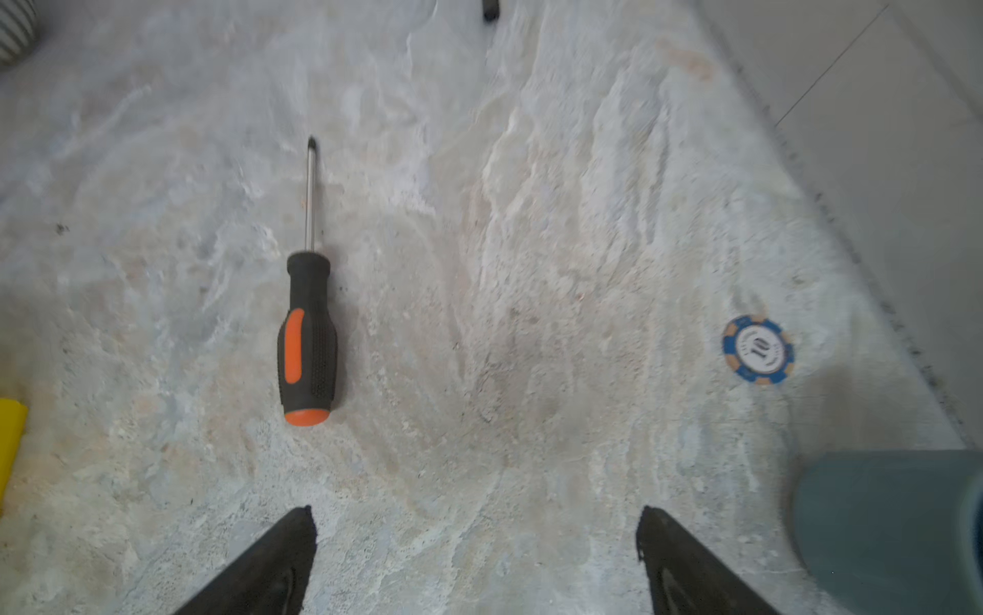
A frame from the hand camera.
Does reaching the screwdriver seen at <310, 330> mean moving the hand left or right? left
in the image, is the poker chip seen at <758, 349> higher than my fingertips yes
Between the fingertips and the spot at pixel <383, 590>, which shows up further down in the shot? the spot at pixel <383, 590>
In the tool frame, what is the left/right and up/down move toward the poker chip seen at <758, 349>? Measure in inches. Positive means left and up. [-6.6, -0.9]
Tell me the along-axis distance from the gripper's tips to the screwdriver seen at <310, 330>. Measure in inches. 4.0
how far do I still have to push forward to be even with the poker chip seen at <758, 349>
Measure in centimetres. 11.7
